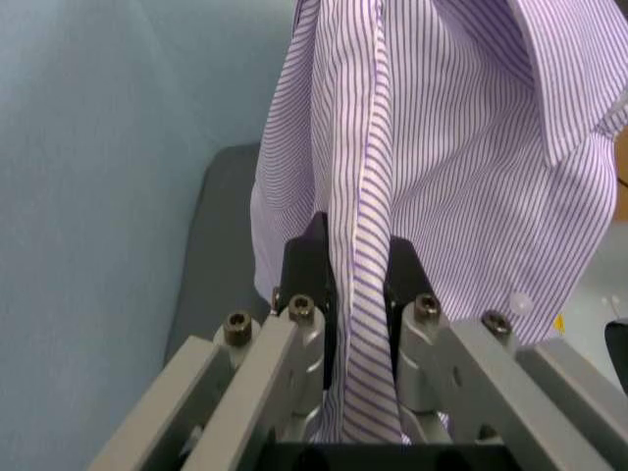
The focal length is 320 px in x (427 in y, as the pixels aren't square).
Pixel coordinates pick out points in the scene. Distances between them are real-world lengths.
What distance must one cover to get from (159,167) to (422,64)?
1.802 feet

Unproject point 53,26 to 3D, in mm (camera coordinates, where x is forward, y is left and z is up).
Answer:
(396, 325, 199)

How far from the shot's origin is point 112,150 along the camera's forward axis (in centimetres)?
48.1

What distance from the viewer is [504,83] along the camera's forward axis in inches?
6.21

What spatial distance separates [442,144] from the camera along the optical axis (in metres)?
0.166

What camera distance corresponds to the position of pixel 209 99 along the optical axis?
0.646 meters

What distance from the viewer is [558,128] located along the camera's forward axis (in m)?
0.146

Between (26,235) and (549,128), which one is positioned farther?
(26,235)

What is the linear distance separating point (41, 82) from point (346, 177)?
0.447 meters

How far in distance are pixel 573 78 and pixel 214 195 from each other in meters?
0.650

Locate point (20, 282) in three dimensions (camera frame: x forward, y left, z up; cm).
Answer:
(35.0, 32.5, -3.7)

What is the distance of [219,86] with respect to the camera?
631 millimetres

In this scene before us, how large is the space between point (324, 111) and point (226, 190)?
0.592 meters

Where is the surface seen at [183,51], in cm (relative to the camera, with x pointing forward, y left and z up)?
(57.3, 23.4, 25.3)

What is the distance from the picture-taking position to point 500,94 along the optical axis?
160 mm

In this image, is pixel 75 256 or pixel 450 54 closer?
pixel 450 54

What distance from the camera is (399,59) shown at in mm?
150

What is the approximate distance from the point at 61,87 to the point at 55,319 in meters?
0.220

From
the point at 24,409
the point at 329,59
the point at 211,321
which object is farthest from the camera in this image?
the point at 211,321

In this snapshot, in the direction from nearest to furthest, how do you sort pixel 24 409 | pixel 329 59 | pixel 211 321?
pixel 329 59, pixel 24 409, pixel 211 321

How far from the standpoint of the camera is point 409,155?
16.4cm

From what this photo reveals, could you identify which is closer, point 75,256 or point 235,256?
point 75,256

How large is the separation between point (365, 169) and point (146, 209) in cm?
54.2
